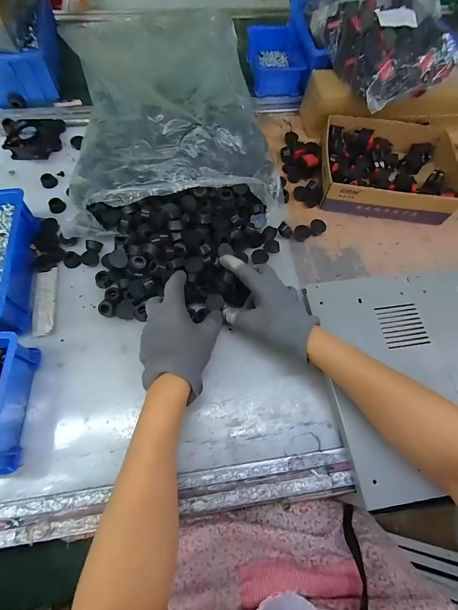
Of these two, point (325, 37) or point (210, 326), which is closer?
point (210, 326)

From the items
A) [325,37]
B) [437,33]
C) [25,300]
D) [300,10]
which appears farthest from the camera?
[300,10]

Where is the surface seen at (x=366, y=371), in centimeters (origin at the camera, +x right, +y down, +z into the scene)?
(14.5, 7.0, 32.8)

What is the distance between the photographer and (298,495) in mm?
346

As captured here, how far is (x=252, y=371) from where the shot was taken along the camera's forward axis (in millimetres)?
418

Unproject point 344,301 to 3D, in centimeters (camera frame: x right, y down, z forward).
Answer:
(16.0, -0.4, 43.1)

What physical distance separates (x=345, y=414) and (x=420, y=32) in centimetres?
57.3

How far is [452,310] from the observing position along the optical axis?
1.536 ft

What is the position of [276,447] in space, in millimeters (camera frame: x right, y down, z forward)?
(56, 169, 369)

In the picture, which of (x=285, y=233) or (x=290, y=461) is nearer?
(x=290, y=461)

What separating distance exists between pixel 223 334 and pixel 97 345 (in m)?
0.169

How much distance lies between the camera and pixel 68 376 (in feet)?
1.277

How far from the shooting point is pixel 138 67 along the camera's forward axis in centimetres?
48.8

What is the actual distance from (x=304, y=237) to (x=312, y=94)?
0.873ft

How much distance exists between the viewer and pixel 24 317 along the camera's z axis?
40.8 centimetres

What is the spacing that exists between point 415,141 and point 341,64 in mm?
184

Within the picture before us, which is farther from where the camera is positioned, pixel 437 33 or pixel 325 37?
pixel 325 37

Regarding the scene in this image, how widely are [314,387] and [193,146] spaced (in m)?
0.363

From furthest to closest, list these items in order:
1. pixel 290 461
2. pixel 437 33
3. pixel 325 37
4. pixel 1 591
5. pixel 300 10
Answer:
pixel 1 591
pixel 300 10
pixel 325 37
pixel 437 33
pixel 290 461

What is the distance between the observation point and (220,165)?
0.444 m

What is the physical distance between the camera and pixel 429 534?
0.686m

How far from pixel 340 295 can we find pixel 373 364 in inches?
5.11

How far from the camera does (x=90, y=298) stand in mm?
434
